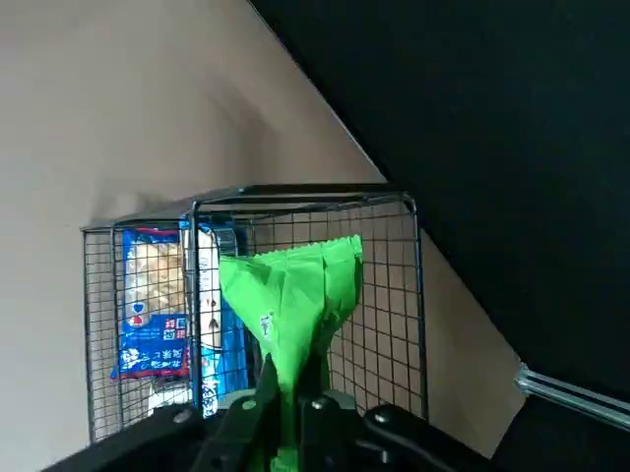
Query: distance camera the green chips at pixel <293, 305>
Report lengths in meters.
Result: 0.128 m
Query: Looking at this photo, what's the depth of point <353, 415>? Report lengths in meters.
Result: 0.107 m
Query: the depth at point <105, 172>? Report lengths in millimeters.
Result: 507 mm
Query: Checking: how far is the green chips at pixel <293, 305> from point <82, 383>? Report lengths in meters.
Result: 0.499 m
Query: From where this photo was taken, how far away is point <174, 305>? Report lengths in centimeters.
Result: 49.6 cm
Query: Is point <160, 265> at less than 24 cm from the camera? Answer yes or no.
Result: no
